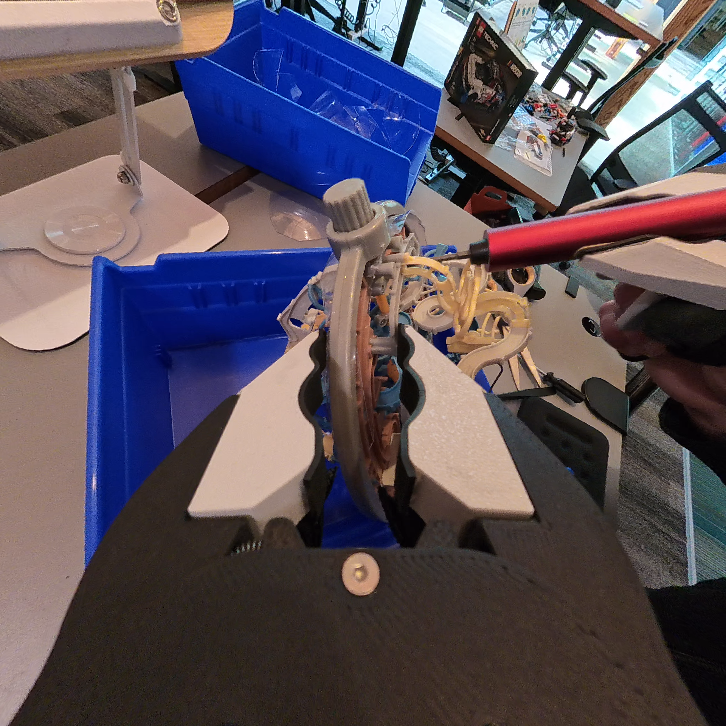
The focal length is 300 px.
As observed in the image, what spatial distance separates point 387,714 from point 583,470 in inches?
14.19

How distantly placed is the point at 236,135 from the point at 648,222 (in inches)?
17.02

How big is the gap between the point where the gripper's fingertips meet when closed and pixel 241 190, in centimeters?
34.8

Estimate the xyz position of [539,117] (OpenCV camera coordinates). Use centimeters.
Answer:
(96.5, -133.8, 166.3)

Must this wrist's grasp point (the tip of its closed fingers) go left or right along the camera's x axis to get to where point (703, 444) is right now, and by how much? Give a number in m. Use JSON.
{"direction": "right", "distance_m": 0.259}

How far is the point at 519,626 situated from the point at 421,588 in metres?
0.01

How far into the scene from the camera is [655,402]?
75.11 inches

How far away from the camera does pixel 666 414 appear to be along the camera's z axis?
0.25 metres

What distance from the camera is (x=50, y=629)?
185 millimetres

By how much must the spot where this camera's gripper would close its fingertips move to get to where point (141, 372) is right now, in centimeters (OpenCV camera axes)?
(-15.6, 2.2, 6.3)

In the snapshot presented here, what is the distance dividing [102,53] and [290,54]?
36.9cm

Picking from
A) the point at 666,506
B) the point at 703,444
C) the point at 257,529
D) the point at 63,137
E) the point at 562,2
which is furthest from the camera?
the point at 562,2

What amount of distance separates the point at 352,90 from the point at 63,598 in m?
0.65

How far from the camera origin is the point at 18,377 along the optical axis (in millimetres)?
236

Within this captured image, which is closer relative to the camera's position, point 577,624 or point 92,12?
point 577,624

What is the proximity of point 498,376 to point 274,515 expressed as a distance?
13.40 inches

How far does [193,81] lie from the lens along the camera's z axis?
1.104ft

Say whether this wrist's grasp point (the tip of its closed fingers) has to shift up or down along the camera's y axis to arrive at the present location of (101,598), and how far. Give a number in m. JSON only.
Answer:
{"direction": "down", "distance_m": 0.054}

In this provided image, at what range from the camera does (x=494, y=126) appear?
4.224ft

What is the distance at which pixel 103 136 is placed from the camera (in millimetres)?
364

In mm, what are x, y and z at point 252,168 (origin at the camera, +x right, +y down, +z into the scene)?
(-150, -266, 415)

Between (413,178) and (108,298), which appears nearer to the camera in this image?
(108,298)

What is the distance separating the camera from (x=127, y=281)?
0.663 ft

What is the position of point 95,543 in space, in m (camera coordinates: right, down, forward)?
(-0.112, 0.076, 0.128)

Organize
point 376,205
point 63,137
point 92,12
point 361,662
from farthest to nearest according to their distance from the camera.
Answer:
1. point 63,137
2. point 92,12
3. point 376,205
4. point 361,662

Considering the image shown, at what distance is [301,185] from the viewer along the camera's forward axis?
0.41 m

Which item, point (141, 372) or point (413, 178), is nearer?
point (141, 372)
